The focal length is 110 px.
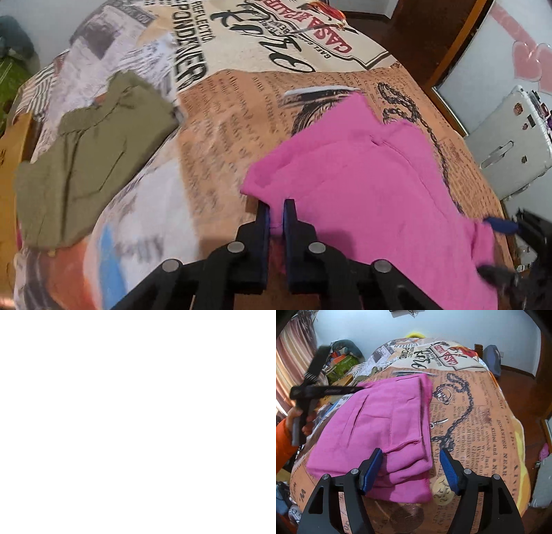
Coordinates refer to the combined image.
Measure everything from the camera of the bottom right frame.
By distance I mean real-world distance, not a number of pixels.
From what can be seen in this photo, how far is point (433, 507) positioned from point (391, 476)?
64mm

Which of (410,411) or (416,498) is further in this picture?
(410,411)

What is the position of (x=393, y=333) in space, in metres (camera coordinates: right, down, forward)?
(-0.245, -1.242, 1.050)

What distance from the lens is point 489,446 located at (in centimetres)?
13.0

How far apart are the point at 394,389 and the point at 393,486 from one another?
0.546ft

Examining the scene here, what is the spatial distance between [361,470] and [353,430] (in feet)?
0.277

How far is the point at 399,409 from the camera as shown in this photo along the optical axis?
16.2 centimetres

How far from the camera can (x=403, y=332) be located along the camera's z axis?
102.8cm

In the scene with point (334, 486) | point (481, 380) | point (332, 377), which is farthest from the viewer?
point (332, 377)

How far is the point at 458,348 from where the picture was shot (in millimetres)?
375

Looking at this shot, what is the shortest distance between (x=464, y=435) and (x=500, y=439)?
6.9cm

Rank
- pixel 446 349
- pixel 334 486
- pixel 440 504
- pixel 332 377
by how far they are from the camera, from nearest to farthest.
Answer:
pixel 334 486 < pixel 440 504 < pixel 446 349 < pixel 332 377

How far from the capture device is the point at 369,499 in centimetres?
11.2

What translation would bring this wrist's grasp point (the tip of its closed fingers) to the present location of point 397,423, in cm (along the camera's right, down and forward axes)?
(-2.0, -3.8, 1.8)

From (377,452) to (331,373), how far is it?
1.834m

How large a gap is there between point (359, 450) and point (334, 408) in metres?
0.237

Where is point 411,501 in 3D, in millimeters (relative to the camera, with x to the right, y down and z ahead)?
(1, 94, 105)

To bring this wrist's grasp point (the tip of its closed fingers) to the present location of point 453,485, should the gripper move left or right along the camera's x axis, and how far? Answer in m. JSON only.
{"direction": "right", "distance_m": 0.031}

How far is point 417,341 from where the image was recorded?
1.728 feet

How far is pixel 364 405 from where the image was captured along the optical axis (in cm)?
17.8

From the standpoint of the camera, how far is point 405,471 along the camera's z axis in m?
0.117

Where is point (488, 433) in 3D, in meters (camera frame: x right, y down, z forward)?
(0.129, 0.015, 0.144)

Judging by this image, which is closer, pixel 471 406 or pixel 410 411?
pixel 410 411

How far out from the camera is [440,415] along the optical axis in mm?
199

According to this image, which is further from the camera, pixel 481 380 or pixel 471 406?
pixel 481 380

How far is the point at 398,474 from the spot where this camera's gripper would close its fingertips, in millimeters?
32

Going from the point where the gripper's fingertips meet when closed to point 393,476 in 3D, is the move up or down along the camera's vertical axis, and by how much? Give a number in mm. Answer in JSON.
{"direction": "down", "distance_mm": 26}
